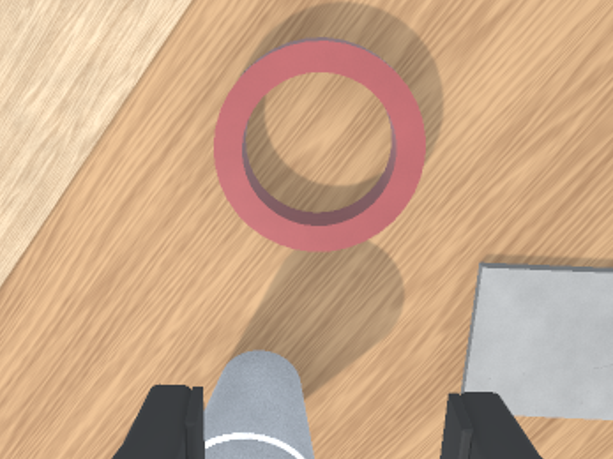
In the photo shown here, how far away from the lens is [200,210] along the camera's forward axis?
40.2 centimetres

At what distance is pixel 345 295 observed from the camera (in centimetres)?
41.7

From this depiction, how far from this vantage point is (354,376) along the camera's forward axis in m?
0.433

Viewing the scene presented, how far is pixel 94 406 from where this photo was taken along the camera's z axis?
44.0cm

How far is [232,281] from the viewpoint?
0.414m

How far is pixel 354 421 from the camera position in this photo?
17.41 inches

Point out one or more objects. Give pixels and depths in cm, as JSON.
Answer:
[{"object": "tile", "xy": [555, 338], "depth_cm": 41.5}]

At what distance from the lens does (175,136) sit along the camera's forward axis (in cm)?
38.9
